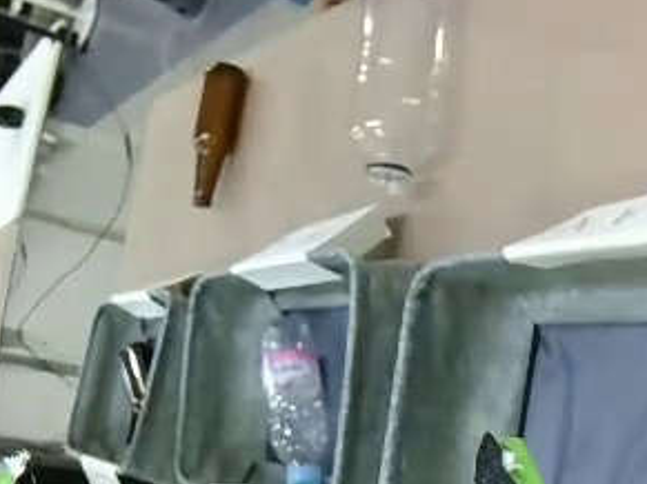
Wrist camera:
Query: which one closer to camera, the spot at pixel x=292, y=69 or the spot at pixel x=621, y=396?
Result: the spot at pixel x=621, y=396
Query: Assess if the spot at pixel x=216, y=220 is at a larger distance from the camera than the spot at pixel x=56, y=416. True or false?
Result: false
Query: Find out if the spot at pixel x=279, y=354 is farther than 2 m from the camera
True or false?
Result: false
